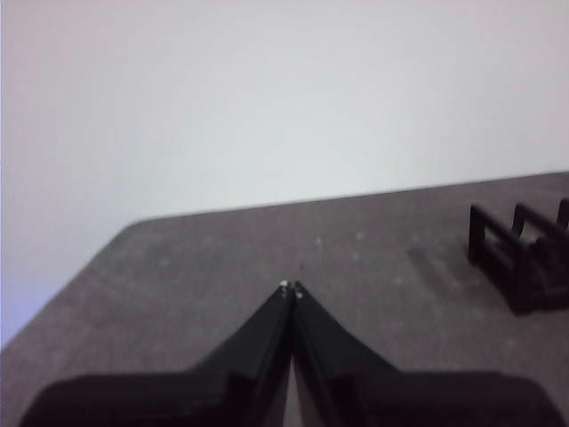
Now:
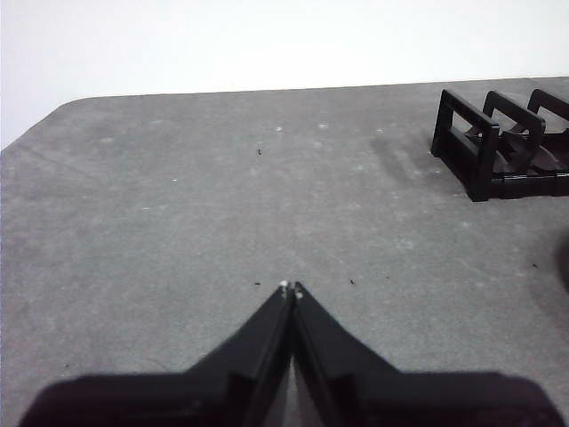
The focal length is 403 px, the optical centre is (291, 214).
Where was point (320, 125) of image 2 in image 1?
[357, 236]
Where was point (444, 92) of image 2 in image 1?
[473, 207]
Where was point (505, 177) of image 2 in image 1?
[545, 290]
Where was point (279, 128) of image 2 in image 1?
[319, 240]
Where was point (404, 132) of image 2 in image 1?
[440, 240]
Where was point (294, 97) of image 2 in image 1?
[331, 207]
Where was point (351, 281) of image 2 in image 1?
hidden
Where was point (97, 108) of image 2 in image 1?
[155, 228]
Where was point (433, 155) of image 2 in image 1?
[470, 264]
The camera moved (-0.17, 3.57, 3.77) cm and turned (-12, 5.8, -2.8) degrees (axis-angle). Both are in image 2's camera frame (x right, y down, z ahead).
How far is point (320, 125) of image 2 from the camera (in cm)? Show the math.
Same point in image 1: (357, 236)
Lens distortion: small
Without the rotation = (357, 236) rotated by (12, -5.8, 2.8) degrees = (317, 153)
Parallax in y = 153 − 125 = 28 px
Pixels from centre = 153 − 214 = -61 px
Depth = (focal length × move down − pixels from centre × move ahead) ÷ parallax = (403 × 3.57 − (-61) × 3.77) ÷ 28 = (1438.71 − (-229.97)) ÷ 28 = 1668.68 ÷ 28 = 59.6 cm
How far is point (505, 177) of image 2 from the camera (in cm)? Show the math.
Same point in image 1: (545, 290)
Lens distortion: small
Without the rotation = (545, 290) rotated by (12, -5.8, 2.8) degrees = (485, 213)
Parallax in y = 213 − 177 = 36 px
Pixels from centre = 213 − 214 = -1 px
Depth = (focal length × move down − pixels from centre × move ahead) ÷ parallax = (403 × 3.57 − (-1) × 3.77) ÷ 36 = (1438.71 − (-3.77)) ÷ 36 = 1442.48 ÷ 36 = 40.1 cm
